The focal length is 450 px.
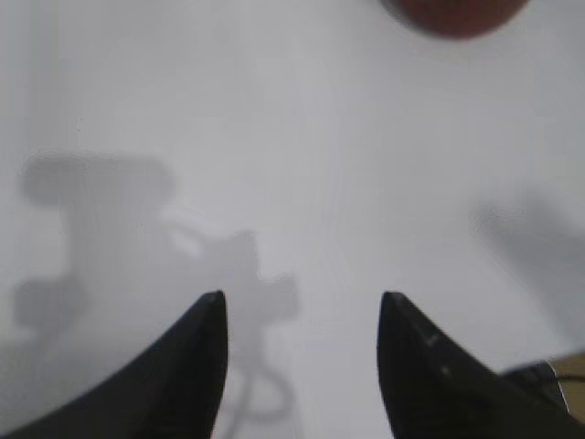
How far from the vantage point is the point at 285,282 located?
0.254 metres

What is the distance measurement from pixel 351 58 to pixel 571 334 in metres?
0.211

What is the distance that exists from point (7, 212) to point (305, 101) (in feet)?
0.609

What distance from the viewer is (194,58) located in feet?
0.957

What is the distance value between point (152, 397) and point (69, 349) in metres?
0.197

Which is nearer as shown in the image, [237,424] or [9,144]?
[237,424]

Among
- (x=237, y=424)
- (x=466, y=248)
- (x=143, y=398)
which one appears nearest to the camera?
(x=143, y=398)

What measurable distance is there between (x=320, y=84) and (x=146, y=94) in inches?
4.32

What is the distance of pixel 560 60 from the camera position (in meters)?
0.306

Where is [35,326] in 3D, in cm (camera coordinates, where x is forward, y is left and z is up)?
(24.0, 13.6, -6.5)

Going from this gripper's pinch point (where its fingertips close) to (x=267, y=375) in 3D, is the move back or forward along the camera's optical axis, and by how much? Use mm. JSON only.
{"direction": "forward", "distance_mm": 119}

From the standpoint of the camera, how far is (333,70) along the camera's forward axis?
0.295m

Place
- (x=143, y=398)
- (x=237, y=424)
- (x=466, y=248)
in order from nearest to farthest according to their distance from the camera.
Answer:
1. (x=143, y=398)
2. (x=237, y=424)
3. (x=466, y=248)

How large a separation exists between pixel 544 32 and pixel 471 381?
313mm

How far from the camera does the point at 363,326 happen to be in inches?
9.81

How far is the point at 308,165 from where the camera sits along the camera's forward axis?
0.902ft

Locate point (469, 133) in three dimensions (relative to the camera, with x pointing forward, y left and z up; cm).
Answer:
(28.7, -11.2, 4.4)

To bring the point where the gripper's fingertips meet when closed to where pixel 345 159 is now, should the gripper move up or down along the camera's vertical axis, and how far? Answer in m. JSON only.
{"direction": "up", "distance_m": 0.063}

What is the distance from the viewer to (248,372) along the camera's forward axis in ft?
0.785

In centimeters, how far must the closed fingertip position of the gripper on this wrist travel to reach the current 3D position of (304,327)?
13.2

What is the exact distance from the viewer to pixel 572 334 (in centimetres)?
25.4

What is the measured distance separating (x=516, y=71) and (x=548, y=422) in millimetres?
288

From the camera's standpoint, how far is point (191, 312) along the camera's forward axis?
0.104 metres

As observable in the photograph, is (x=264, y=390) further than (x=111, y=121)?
No

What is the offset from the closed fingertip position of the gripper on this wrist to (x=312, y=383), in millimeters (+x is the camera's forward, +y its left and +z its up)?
(119, -8, -60)

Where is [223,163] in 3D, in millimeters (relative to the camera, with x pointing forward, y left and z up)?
(272, 42, 25)
